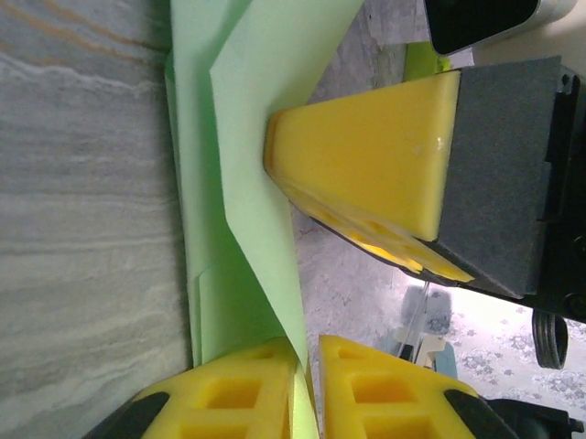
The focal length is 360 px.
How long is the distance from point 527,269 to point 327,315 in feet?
0.283

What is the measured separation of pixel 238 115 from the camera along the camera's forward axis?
72mm

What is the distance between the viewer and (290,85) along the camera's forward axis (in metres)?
0.089

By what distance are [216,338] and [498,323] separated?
629mm

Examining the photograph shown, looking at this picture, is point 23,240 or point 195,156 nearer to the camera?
point 23,240

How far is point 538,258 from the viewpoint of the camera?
0.098 meters

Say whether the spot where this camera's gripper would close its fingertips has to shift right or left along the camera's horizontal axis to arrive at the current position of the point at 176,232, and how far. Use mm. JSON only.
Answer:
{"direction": "left", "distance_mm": 24}

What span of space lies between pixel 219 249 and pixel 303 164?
2.6 centimetres

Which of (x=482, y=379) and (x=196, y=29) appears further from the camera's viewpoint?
(x=482, y=379)

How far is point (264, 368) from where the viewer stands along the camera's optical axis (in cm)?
7.3

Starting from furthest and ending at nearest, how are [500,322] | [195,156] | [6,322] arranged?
[500,322] > [195,156] > [6,322]

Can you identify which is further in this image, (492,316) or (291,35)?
(492,316)

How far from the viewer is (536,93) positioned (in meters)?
0.080

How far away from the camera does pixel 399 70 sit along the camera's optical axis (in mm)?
218

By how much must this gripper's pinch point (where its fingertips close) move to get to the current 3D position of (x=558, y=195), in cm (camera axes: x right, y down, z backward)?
(7.0, -4.2, -0.4)

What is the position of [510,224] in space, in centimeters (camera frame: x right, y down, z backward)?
(4.9, 0.1, -8.1)

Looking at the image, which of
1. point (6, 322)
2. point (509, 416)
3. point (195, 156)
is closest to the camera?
point (6, 322)

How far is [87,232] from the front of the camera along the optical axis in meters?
0.052

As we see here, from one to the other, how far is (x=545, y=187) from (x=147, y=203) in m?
0.099

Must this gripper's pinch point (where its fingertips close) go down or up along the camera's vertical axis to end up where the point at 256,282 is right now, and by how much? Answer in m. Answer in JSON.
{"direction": "up", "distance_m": 0.020}

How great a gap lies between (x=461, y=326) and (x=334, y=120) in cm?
63.4

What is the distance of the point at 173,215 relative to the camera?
6.7cm

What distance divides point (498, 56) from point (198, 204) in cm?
12.5

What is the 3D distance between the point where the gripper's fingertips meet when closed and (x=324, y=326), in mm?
63

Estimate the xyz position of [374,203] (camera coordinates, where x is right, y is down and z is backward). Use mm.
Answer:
(16, -3, -74)

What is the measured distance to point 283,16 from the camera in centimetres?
7.7

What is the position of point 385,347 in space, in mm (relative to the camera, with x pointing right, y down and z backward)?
(73, 107, -299)
